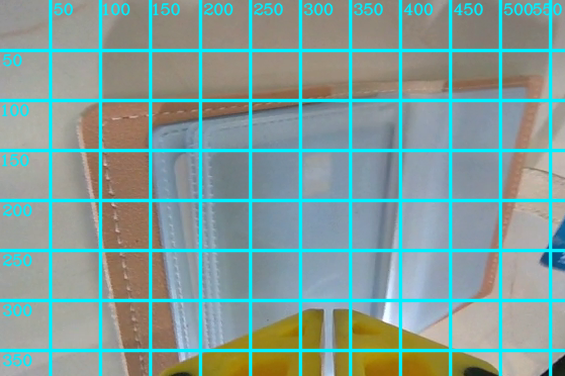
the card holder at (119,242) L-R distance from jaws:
left: 4.7 cm
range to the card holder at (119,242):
8.8 cm
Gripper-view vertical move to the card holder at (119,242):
up
